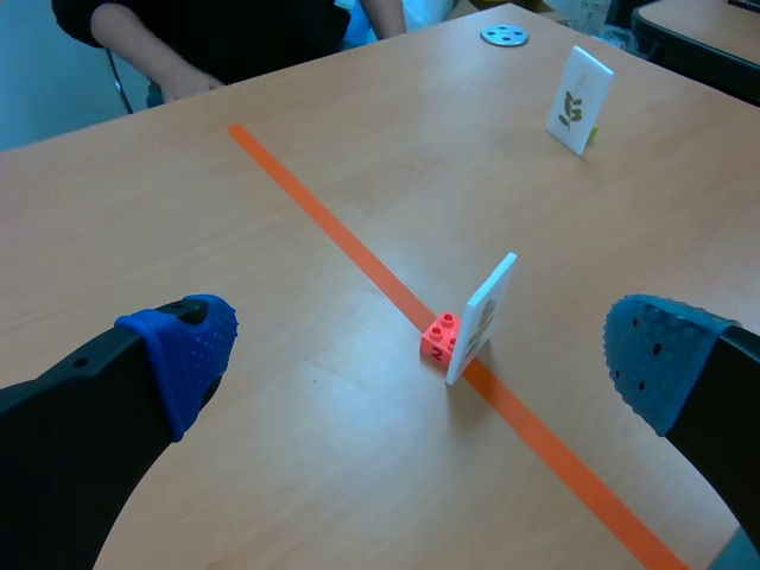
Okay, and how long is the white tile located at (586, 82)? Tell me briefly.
close to 9.3cm
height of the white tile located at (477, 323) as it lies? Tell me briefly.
I'd say 9.1cm.
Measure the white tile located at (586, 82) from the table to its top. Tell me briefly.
Its top is 8.5cm up.
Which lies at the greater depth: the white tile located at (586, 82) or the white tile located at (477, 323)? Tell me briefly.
The white tile located at (586, 82) is further.
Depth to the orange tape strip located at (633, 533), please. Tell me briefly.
Somewhere near 28.4cm.
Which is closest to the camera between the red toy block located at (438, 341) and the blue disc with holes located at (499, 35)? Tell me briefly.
The red toy block is nearer the lens.
